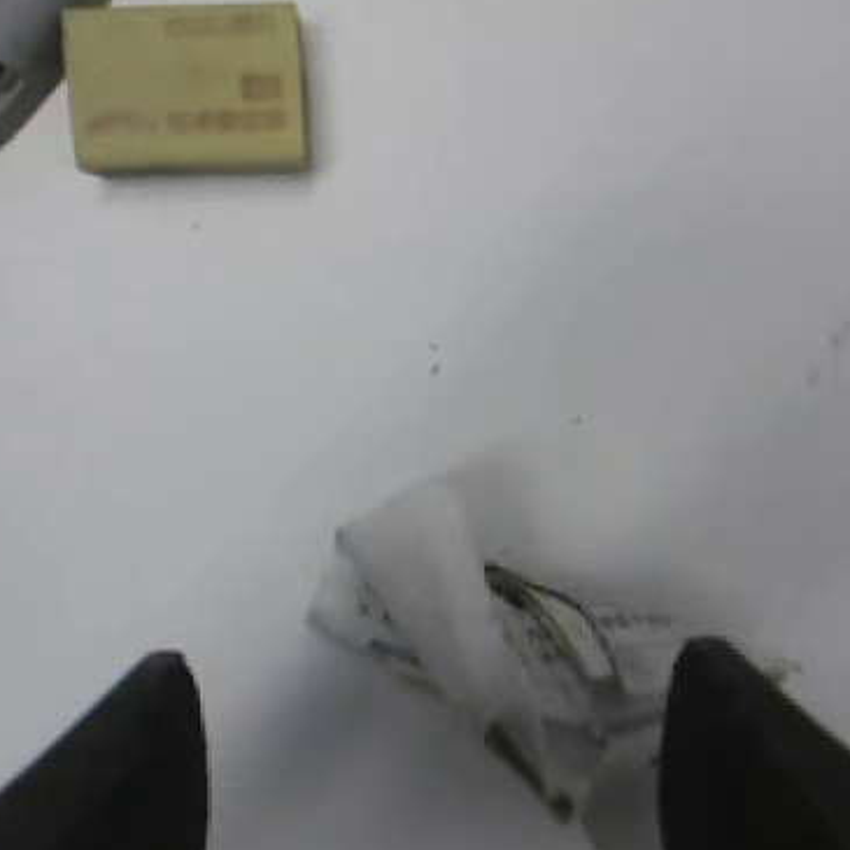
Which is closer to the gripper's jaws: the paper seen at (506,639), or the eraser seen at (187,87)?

The paper.

